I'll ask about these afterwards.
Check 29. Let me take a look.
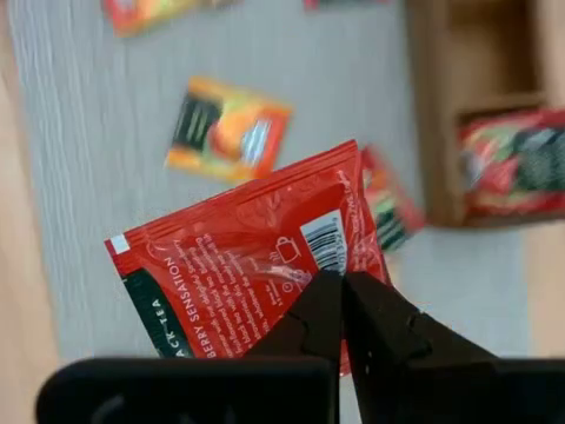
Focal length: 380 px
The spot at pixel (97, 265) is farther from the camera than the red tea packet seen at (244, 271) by 6.8 inches.
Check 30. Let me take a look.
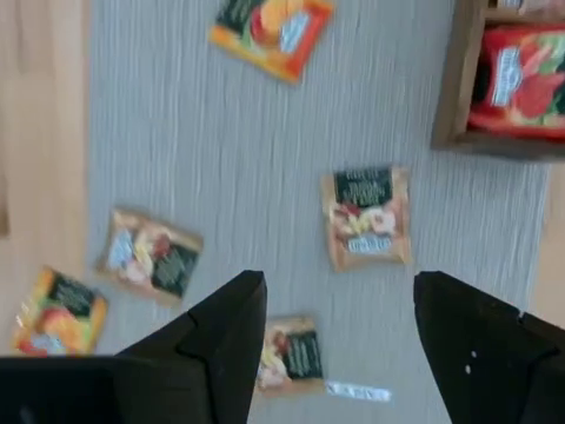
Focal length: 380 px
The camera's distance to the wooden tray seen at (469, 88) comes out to 9.2 inches.
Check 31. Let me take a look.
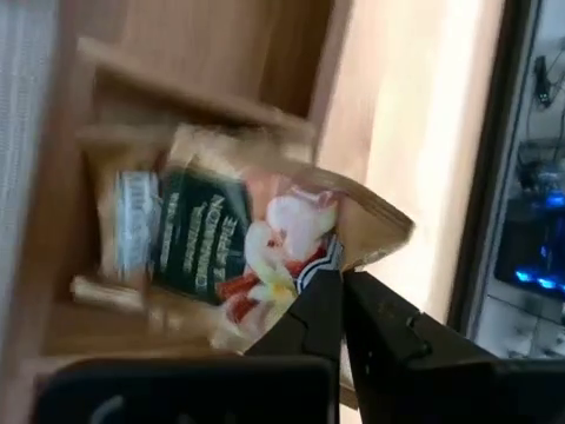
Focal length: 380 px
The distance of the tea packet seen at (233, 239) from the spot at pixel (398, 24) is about 6.9 inches.
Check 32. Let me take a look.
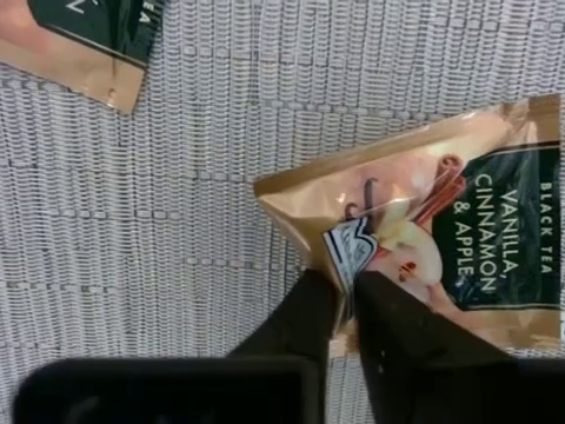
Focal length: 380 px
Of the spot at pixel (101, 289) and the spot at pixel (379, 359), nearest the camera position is the spot at pixel (379, 359).
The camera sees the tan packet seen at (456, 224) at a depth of 3.7 inches.
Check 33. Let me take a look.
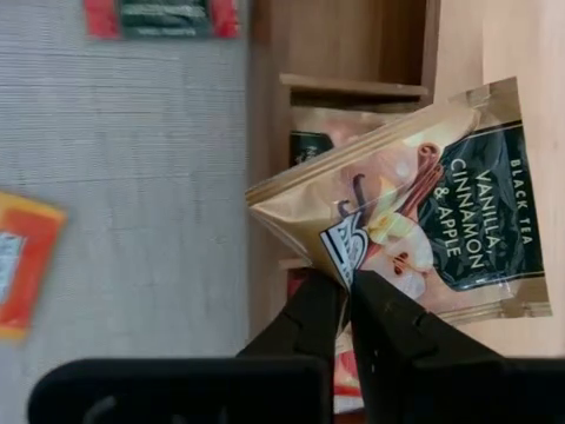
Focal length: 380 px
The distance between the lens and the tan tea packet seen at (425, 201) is 4.1 inches.
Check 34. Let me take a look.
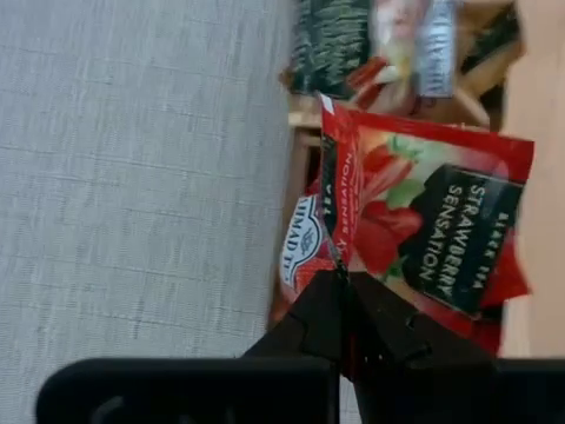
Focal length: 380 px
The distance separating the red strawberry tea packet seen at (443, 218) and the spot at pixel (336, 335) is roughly 2.6 inches.
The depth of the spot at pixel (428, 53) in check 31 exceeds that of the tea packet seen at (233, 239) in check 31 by 4.7 inches.
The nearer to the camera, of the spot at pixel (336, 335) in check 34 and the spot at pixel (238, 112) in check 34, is the spot at pixel (336, 335) in check 34.
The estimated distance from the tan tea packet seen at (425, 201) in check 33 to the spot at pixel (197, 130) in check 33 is 5.2 inches.
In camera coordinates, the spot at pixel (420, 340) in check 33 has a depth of 2.5 inches.
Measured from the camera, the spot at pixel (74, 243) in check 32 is 4.6 inches away.
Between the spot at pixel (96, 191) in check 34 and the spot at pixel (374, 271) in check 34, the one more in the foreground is the spot at pixel (374, 271) in check 34.
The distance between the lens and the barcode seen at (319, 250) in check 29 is 4.4 inches.
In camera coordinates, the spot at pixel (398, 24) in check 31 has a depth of 8.5 inches.
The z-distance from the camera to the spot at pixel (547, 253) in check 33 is 11.4 inches.
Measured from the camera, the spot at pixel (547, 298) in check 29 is 11.7 inches away.
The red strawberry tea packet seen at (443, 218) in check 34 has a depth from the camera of 4.5 inches.
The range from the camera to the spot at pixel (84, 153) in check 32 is 4.3 inches.
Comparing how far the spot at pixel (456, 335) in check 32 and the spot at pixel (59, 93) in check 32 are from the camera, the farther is the spot at pixel (59, 93) in check 32.
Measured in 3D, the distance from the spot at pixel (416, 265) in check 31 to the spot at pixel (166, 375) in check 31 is 10.1 inches.
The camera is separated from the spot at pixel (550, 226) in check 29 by 11.6 inches.
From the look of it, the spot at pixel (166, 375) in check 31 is 1.4 inches from the camera.
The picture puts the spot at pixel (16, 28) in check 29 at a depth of 11.0 inches.
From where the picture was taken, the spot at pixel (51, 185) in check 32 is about 4.4 inches away.
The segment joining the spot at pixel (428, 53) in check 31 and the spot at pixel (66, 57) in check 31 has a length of 7.9 inches.
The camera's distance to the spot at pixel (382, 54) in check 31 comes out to 8.4 inches.
